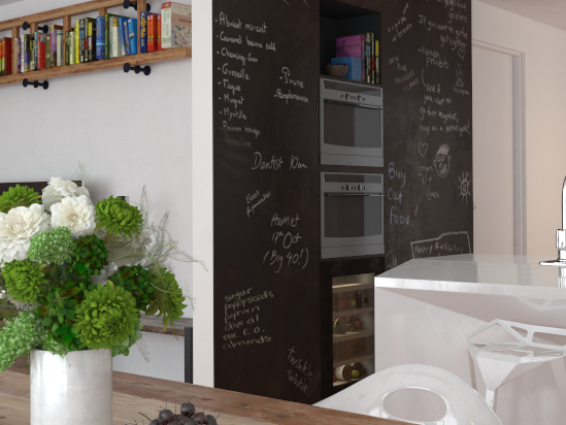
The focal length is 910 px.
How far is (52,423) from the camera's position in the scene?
1.46 metres

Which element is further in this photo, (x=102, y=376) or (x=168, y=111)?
(x=168, y=111)

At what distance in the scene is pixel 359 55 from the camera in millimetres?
5224

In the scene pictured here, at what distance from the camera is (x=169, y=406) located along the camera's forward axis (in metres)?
1.81

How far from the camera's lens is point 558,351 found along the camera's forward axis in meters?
2.65

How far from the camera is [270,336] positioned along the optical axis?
4.58 metres

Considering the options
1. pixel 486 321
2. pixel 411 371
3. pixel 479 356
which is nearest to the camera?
pixel 411 371

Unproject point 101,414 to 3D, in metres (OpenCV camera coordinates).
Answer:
(-0.29, 0.32, 1.49)

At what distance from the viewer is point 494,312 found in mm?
2938

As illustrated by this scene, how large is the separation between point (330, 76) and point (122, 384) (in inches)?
125

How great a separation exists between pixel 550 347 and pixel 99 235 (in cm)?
165

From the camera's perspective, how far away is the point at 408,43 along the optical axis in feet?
18.2

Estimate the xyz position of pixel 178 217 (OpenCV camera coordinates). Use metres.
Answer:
(-0.59, 0.03, 5.22)

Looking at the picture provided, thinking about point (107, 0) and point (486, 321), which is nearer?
point (486, 321)

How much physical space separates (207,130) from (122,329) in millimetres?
2930

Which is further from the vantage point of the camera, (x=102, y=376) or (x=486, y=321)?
(x=486, y=321)

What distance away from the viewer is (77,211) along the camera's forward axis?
145 cm

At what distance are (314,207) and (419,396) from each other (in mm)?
1874

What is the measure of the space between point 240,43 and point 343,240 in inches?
50.0

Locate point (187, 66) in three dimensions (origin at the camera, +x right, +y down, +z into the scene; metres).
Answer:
(-0.54, -0.83, 5.16)

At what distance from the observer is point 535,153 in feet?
22.6

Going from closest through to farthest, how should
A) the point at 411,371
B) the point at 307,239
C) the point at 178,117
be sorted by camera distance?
the point at 411,371, the point at 307,239, the point at 178,117

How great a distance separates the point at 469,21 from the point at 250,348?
2.91m
